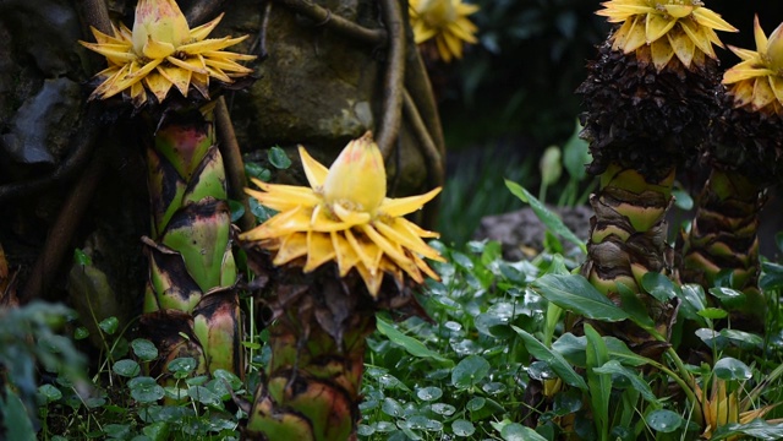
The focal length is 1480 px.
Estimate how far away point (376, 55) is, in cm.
226.4
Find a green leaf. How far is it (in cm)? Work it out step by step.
Pixel: (579, 297)
Endpoints: (537, 279), (629, 317)
Span in the image = √((629 - 537)² + (317 - 279)²) = 100 px
Physical span ≈ 11.2 cm
Depth = focal length × physical span / span in the image = 1480 × 11.2 / 100 = 165.8 cm
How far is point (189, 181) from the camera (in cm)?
176.3
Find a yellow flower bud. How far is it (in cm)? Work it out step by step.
Pixel: (357, 177)
Endpoints: (349, 208), (370, 132)
Span in the image = √((370 - 349)² + (208 - 132)²) = 79 px
Physical span ≈ 7.5 cm
Depth = focal length × physical span / span in the image = 1480 × 7.5 / 79 = 140.5 cm
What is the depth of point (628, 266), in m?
1.700
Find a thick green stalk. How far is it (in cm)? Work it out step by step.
Pixel: (191, 243)
Endpoints: (179, 110), (203, 370)
Span in the image = √((203 - 179)² + (370 - 110)²) = 261 px
Physical span ≈ 30.8 cm
Depth = focal length × physical span / span in the image = 1480 × 30.8 / 261 = 174.7 cm
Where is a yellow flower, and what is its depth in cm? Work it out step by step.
Pixel: (345, 218)
Endpoints: (247, 191), (441, 257)
Span in the image = √((441 - 247)² + (257 - 191)²) = 205 px
Physical span ≈ 19.5 cm
Depth = focal length × physical span / span in the image = 1480 × 19.5 / 205 = 140.8 cm
